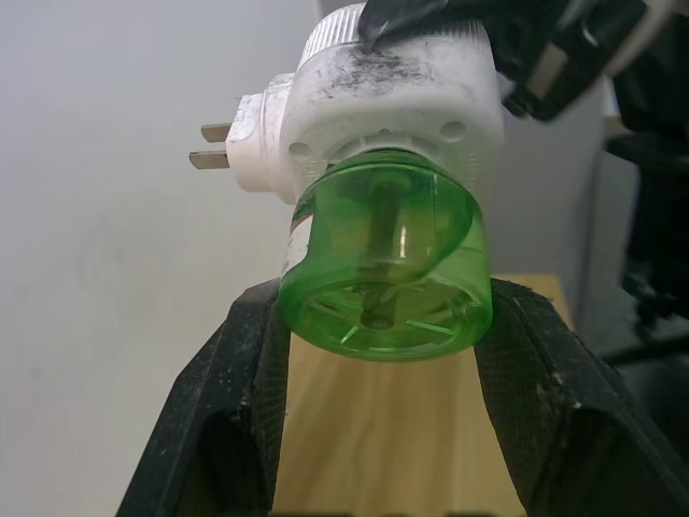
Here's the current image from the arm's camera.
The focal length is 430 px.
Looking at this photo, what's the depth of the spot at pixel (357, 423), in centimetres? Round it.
approximately 34 centimetres

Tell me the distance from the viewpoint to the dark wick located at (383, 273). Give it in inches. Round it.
approximately 3 inches

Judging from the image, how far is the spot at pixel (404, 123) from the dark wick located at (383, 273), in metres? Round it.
approximately 0.03 metres

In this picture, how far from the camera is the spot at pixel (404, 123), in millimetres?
approximately 86 millimetres

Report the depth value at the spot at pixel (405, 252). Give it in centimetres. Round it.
approximately 7 centimetres

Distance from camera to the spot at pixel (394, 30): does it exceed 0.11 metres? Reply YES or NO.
NO

